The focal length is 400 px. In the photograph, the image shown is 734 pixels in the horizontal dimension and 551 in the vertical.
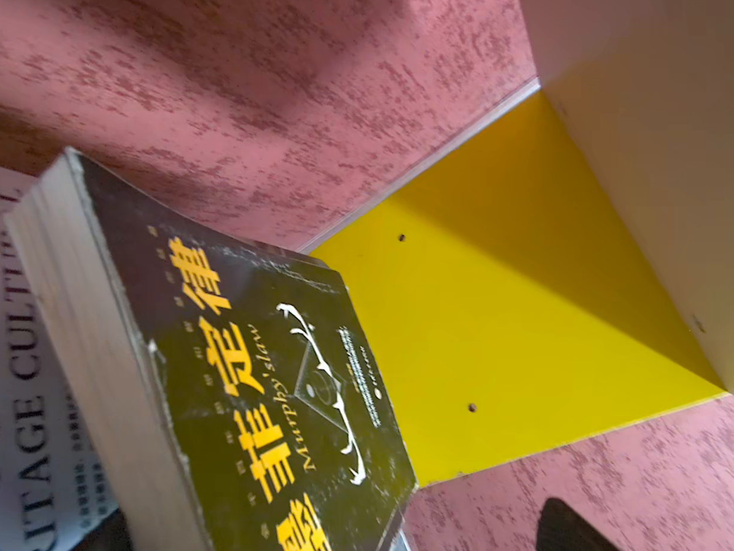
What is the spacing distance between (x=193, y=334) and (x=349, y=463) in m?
0.10

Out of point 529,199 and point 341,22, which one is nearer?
point 529,199

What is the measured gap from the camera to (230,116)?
13.22 inches

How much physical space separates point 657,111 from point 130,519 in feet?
0.57

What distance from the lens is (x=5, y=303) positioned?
11.9cm

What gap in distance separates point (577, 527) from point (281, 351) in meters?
0.10

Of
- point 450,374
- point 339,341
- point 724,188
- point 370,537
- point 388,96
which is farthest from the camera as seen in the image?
point 388,96

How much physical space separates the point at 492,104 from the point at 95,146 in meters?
0.49

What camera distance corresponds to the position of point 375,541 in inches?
6.24

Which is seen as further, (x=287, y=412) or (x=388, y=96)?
(x=388, y=96)

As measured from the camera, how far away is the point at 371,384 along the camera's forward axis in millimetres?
263

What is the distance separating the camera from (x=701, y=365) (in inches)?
9.25

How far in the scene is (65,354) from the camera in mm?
84

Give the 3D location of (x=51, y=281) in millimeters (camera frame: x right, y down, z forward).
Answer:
(-70, 1, 84)

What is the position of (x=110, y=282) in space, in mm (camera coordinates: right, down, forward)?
(-56, 2, 83)

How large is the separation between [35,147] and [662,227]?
375mm

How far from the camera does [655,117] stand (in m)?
0.13

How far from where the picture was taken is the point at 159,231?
0.11m

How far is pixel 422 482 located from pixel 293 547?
0.22 m

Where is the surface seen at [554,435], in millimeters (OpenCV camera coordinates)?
(121, 98, 265)

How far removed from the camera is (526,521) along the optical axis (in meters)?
0.61

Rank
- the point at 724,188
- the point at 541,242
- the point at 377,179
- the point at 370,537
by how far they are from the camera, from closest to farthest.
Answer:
1. the point at 724,188
2. the point at 370,537
3. the point at 541,242
4. the point at 377,179

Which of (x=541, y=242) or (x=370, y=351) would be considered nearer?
(x=541, y=242)
